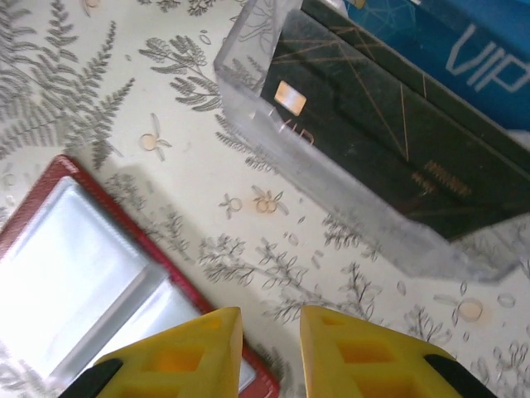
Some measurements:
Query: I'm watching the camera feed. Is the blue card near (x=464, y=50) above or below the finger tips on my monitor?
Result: In the picture, the blue card near (x=464, y=50) is above the finger tips.
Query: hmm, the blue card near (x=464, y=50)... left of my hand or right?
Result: Right, as far as I can tell.
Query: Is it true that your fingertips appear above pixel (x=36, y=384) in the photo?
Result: Yes.
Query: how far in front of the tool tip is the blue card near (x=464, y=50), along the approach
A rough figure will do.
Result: 1 inch.
